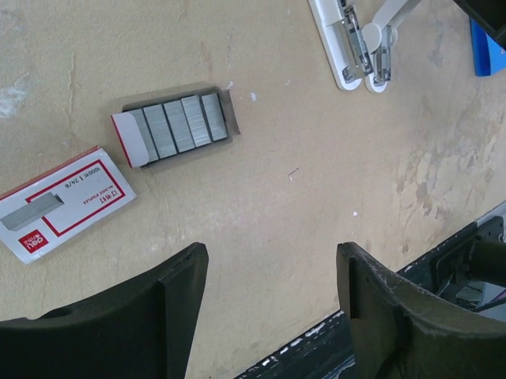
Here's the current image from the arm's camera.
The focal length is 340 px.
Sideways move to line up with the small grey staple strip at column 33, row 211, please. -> Roughly 14 cm to the left.
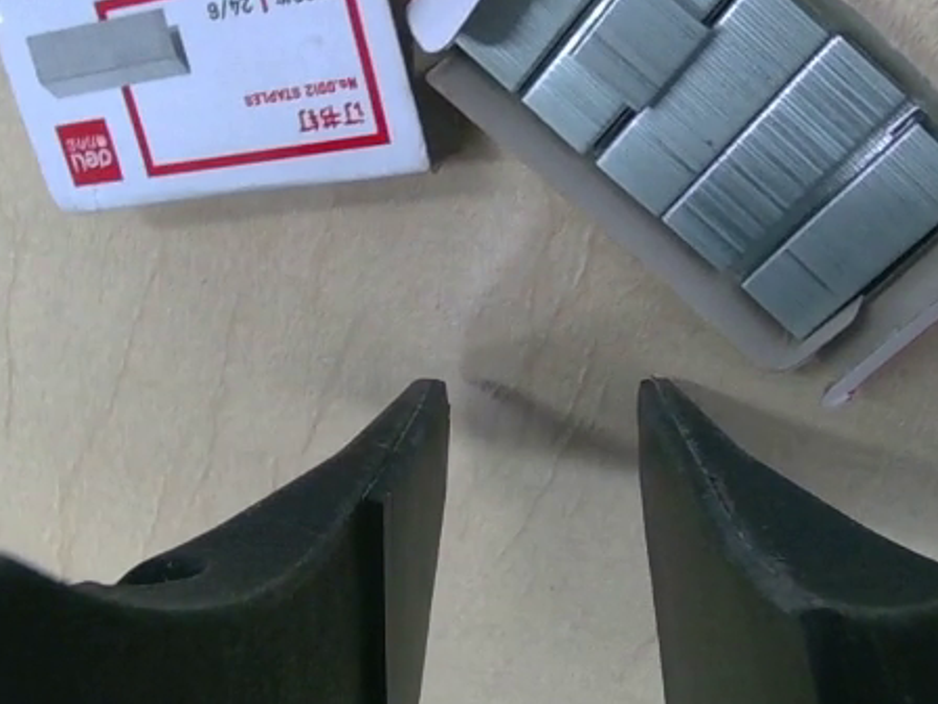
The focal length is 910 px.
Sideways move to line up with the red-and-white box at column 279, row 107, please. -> Roughly 4 cm to the left.
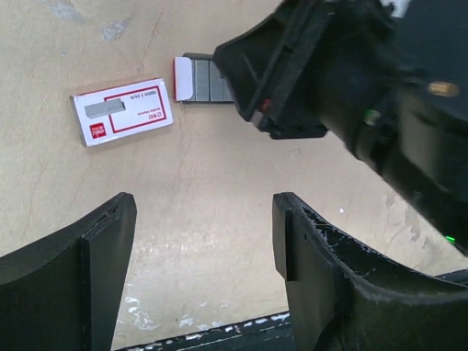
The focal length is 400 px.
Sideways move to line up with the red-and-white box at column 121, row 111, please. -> Roughly 7 cm to the left.
